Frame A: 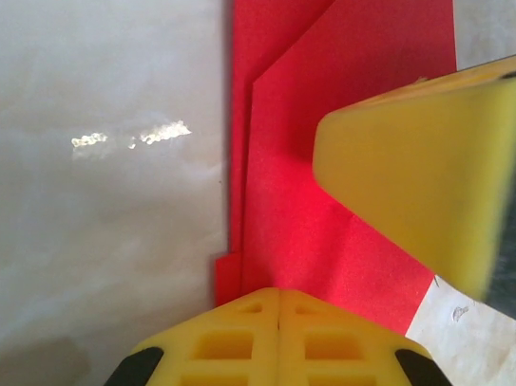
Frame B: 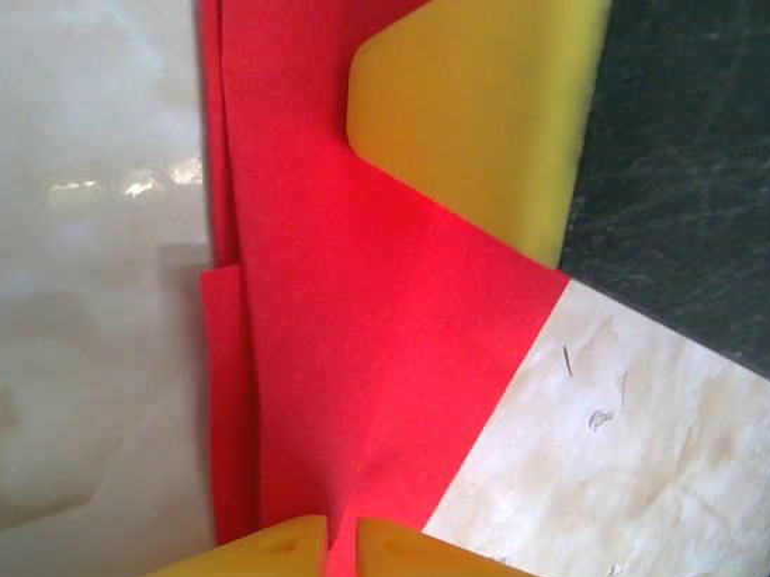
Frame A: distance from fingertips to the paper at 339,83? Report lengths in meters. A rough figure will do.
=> I'd put it at 0.06 metres.
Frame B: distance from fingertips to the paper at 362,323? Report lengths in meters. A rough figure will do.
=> 0.04 metres from the fingertips.
